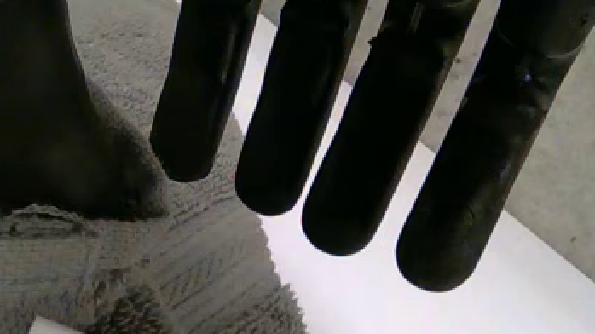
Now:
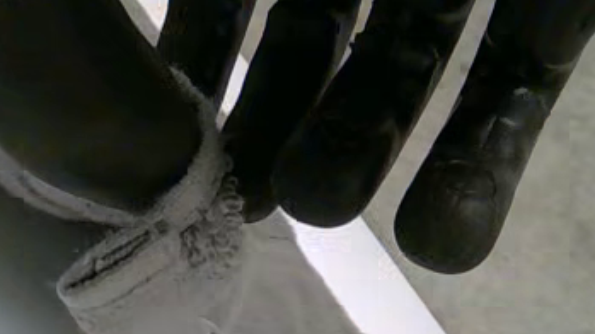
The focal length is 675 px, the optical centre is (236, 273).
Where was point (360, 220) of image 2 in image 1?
hidden
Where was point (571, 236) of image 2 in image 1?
out of view
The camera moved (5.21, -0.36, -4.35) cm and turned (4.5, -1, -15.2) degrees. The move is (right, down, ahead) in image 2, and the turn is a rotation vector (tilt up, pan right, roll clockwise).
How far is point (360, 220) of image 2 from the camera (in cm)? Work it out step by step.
In image 1: hidden, so can't triangulate
Depth ≈ 69.0 cm
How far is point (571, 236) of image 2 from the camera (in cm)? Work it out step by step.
In image 1: out of view, so can't triangulate
Depth ≈ 60.9 cm
